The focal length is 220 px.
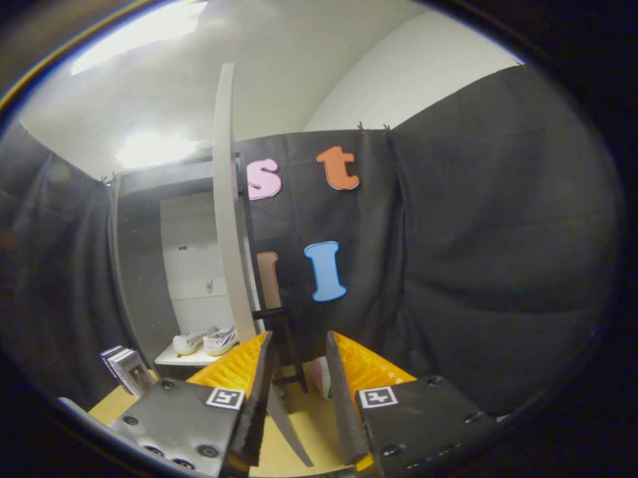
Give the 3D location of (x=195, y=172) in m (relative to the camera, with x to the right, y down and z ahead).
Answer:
(-0.318, -0.205, 0.481)

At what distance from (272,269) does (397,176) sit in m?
0.775

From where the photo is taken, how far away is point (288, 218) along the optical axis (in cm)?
96.6

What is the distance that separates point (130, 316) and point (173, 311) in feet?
1.002

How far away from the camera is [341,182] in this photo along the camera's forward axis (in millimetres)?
978

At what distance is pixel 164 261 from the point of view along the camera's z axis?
0.644 meters

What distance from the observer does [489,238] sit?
558mm

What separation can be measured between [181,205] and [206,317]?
1.597 feet

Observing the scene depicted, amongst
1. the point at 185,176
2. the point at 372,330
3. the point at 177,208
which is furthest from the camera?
the point at 372,330

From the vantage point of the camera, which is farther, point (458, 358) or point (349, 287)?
point (349, 287)

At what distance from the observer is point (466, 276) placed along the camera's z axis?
2.124 feet

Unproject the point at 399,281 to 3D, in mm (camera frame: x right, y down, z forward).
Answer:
(390, 228, 979)

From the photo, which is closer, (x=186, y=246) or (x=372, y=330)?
(x=186, y=246)

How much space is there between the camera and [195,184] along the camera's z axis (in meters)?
0.538

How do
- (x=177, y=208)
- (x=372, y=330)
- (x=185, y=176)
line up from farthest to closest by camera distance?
(x=372, y=330)
(x=177, y=208)
(x=185, y=176)

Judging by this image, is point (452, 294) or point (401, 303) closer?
point (452, 294)

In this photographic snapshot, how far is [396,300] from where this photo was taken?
3.203 feet

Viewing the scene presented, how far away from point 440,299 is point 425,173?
1.975 feet

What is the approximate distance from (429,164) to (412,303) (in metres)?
0.710

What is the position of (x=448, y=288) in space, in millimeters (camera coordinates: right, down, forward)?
(509, 214, 725)

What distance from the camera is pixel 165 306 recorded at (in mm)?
579

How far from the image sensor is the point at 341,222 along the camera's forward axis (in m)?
0.977

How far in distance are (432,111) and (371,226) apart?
0.686 meters
